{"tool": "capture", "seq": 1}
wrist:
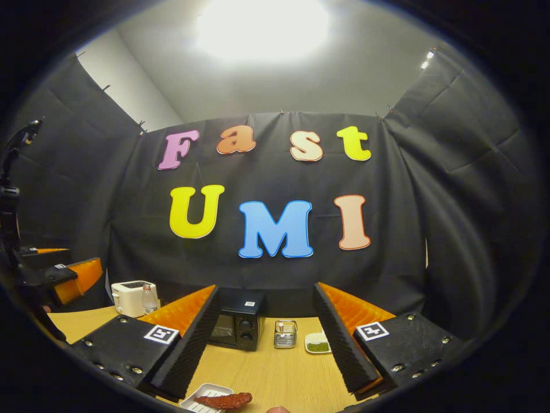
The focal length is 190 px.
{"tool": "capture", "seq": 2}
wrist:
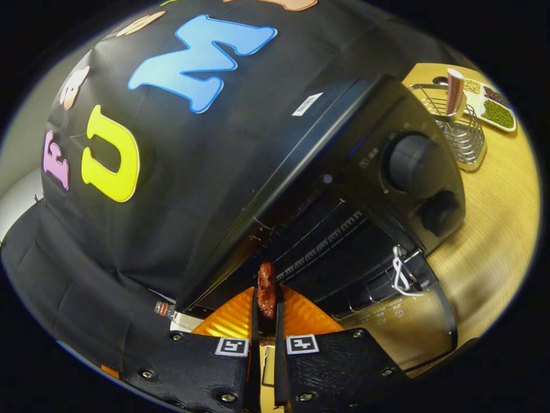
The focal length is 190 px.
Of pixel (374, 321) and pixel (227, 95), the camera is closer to pixel (374, 321).
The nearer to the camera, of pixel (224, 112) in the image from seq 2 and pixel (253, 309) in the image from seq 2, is pixel (253, 309) in the image from seq 2.
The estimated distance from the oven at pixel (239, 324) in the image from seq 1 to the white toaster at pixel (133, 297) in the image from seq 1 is 0.471 metres.
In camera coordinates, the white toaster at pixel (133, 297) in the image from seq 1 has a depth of 0.482 metres.
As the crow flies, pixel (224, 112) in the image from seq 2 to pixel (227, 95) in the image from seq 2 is 0.049 metres.
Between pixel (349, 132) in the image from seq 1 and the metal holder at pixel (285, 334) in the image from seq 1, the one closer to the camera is the metal holder at pixel (285, 334) in the image from seq 1.
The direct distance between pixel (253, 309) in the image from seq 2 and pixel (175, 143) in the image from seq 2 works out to 0.447 metres.
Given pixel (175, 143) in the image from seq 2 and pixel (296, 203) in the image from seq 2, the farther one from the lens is pixel (175, 143) in the image from seq 2.
